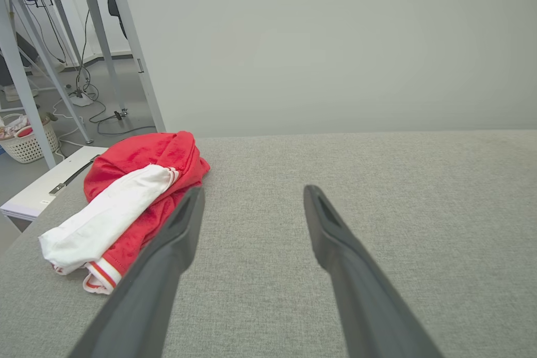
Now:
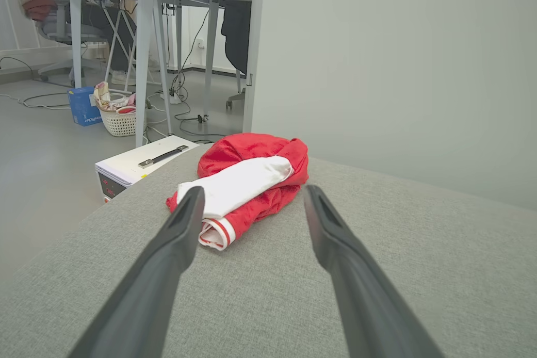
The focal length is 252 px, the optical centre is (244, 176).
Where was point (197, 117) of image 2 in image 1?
[115, 114]
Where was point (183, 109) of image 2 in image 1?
[97, 109]
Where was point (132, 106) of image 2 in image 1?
[30, 125]
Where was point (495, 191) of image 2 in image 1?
[402, 117]
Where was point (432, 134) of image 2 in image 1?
[333, 79]
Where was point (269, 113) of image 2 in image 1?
[173, 97]
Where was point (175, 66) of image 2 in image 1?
[75, 62]
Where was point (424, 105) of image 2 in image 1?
[318, 51]
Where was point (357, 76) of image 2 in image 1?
[246, 37]
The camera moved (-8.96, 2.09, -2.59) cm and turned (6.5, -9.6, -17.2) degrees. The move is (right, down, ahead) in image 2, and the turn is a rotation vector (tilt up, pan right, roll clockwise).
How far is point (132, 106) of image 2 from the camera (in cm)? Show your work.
In image 1: (30, 125)
Lens distortion: too large to triangulate
Depth by eye ≈ 142.2 cm
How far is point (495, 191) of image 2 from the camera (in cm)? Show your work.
In image 1: (402, 117)
Lens distortion: too large to triangulate
Depth by eye ≈ 57.5 cm
